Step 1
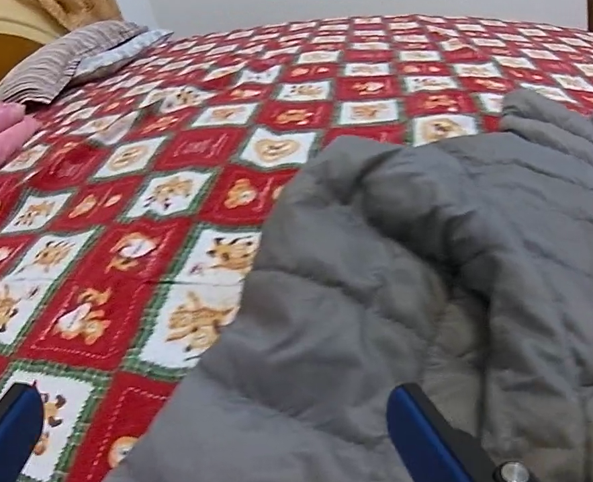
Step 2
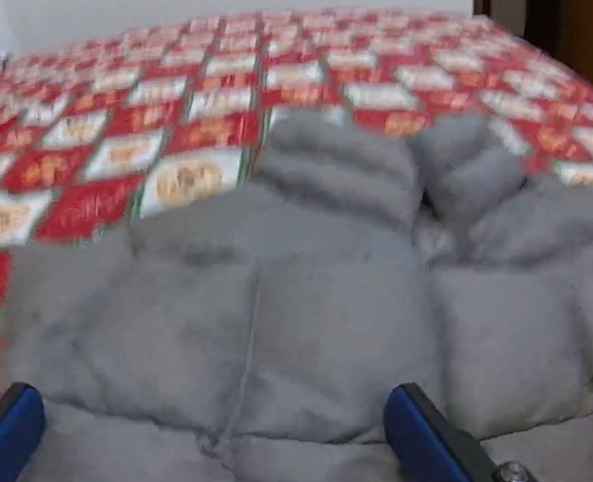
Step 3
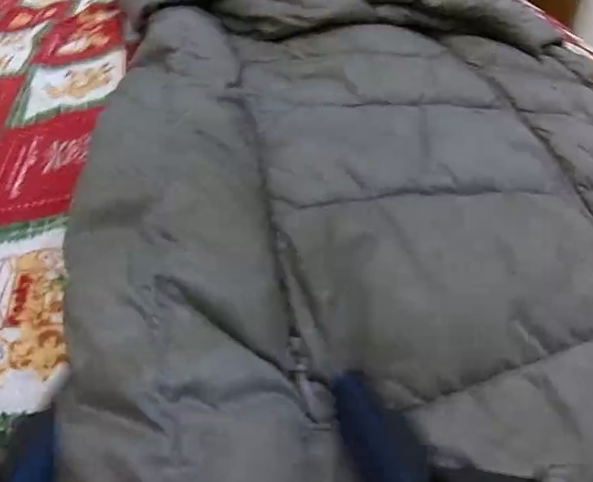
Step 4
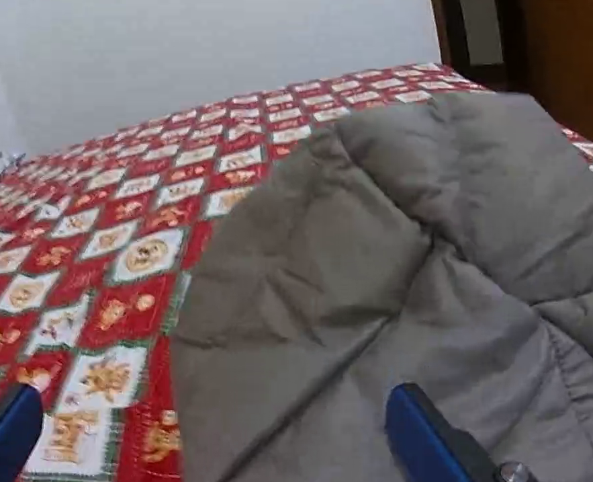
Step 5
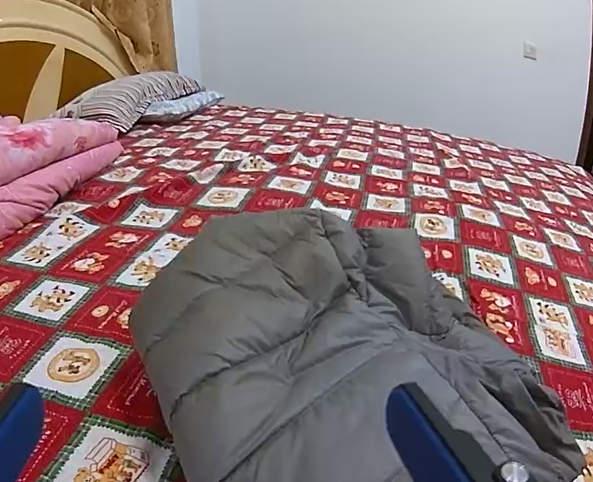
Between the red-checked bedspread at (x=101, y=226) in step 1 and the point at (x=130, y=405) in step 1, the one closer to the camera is the point at (x=130, y=405) in step 1.
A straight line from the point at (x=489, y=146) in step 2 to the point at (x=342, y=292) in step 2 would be 7.6 in long.
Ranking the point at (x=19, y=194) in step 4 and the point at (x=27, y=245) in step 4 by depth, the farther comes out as the point at (x=19, y=194) in step 4.
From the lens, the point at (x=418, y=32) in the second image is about 31.2 in away.
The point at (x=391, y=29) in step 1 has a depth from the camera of 37.7 in.
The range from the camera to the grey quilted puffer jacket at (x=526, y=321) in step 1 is 6.5 in.
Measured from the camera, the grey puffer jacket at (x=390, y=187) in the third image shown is 6.1 in away.
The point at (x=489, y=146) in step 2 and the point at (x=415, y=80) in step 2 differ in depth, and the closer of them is the point at (x=489, y=146) in step 2.
